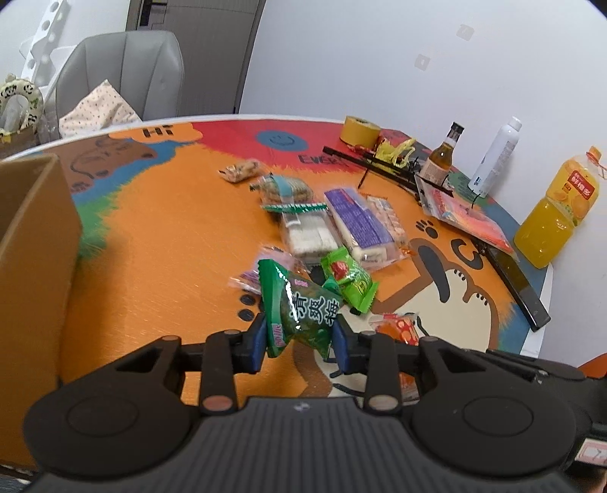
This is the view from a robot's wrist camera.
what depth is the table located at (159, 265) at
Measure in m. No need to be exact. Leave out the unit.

0.23

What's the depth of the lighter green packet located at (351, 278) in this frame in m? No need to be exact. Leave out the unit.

0.24

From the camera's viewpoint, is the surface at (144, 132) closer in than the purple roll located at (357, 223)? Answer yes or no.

no

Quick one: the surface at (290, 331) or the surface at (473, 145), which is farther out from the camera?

surface at (473, 145)

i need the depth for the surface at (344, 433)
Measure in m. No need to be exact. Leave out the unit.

0.05

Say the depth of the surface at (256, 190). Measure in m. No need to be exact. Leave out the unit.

0.35

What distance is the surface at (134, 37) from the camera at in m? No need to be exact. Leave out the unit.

0.66

